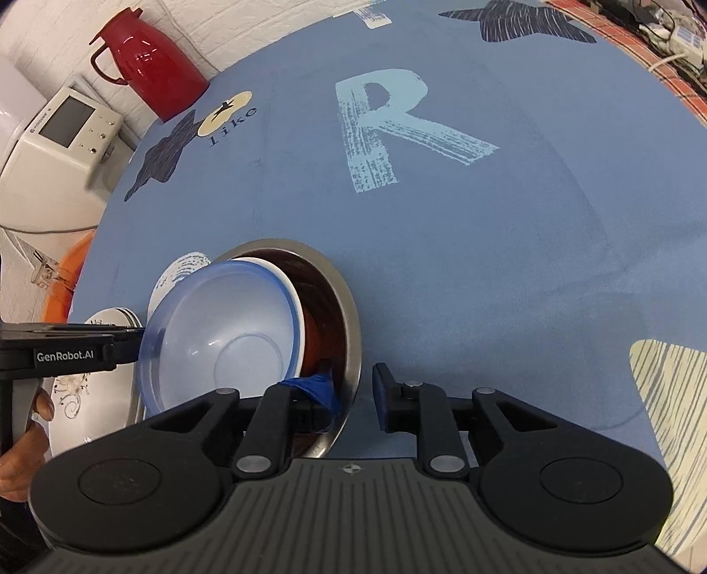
In the real scene, pixel (117, 397) and the blue tablecloth seen at (486, 247) are separated by 33.1 centimeters, point to point.
Relative to the camera, pixel (628, 383) sits at a depth of 12.5 centimeters.
Checking the blue tablecloth seen at (486, 247) against pixel (543, 373), the one with less depth is pixel (543, 373).
